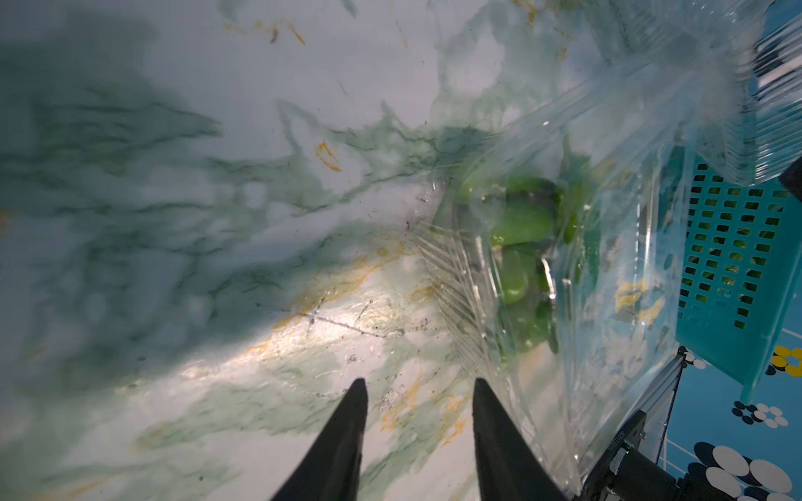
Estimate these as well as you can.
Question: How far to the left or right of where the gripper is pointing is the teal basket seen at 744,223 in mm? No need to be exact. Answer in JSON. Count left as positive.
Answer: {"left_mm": -291}

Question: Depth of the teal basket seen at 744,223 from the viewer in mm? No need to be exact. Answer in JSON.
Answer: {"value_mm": 246}

